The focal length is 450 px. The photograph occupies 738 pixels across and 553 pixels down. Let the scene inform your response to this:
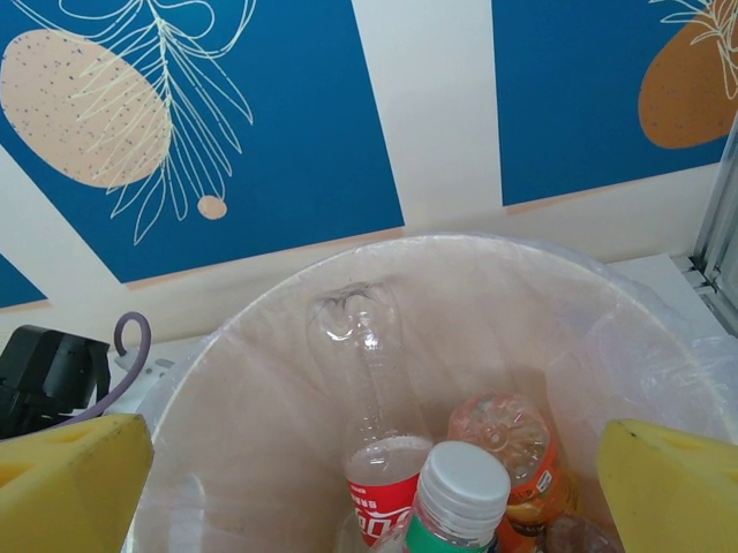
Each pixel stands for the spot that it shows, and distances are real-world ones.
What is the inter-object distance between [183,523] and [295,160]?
38.9 cm

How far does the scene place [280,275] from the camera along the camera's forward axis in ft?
2.107

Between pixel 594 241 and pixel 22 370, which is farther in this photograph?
pixel 594 241

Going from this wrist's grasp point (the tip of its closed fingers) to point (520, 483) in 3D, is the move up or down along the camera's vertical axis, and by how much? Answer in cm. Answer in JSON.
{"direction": "down", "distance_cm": 8.1}

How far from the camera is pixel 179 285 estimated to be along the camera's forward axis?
0.653 metres

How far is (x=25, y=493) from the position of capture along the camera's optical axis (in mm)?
63

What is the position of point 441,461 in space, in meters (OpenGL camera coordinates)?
(0.033, -0.082, -0.200)

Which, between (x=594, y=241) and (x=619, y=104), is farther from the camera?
(x=594, y=241)

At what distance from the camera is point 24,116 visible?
1.577 feet

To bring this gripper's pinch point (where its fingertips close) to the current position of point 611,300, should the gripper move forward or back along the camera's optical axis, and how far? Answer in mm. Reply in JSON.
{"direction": "forward", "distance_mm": 130}

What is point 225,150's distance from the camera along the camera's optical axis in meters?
0.510

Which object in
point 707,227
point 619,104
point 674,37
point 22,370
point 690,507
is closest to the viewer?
point 690,507

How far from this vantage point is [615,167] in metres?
0.527

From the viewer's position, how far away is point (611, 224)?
0.584m

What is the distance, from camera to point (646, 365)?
0.205 metres

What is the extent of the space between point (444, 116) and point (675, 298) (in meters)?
0.370

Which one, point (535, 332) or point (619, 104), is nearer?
point (535, 332)

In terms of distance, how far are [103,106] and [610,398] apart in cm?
52.9

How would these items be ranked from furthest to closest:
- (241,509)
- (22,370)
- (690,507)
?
1. (22,370)
2. (241,509)
3. (690,507)

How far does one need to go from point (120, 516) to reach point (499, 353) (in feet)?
0.937

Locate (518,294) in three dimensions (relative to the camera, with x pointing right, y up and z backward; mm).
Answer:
(94, -11, -281)

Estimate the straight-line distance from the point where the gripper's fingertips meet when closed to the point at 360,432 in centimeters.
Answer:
22.0

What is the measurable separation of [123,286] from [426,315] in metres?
0.517

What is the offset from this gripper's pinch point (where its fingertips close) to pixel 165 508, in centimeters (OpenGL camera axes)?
(-10.2, -8.2, -13.0)

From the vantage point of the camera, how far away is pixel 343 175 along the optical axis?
1.749ft

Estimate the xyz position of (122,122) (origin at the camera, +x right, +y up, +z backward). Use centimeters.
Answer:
(-26.4, 16.6, -48.5)

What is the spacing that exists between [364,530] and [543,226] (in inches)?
17.34
